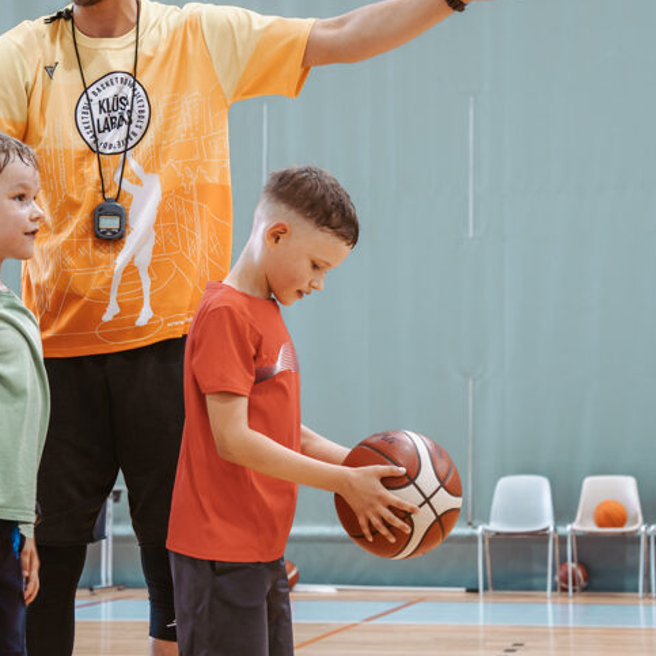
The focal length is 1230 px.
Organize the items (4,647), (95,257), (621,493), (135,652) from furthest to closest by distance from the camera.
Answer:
(621,493)
(135,652)
(95,257)
(4,647)

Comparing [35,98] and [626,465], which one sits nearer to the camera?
[35,98]

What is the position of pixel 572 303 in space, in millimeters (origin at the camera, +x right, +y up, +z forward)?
(1796, 180, 9016)

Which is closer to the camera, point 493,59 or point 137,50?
point 137,50

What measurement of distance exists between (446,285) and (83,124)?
6846mm

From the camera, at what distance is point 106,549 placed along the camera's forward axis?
9.26 meters

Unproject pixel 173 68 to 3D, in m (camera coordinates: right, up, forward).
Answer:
(-0.32, 0.54, 2.54)

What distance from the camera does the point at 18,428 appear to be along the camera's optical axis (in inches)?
79.8

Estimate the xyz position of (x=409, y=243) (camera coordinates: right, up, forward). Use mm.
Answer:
(615, 635, 9257)

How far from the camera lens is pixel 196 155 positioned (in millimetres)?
2513

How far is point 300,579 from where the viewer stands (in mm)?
9212

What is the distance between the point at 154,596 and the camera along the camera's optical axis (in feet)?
8.25

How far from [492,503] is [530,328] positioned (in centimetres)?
132

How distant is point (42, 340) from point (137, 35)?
665 mm

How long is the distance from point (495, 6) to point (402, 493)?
7.84m

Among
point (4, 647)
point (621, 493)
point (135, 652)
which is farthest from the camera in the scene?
point (621, 493)

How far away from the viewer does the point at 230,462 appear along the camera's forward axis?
208cm

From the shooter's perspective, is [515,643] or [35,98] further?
[515,643]

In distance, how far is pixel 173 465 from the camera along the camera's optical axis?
2.43m

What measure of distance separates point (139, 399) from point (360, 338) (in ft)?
22.7

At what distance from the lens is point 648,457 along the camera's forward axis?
28.9 ft

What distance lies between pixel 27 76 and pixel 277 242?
0.76 meters

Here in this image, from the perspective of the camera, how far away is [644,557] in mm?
8560
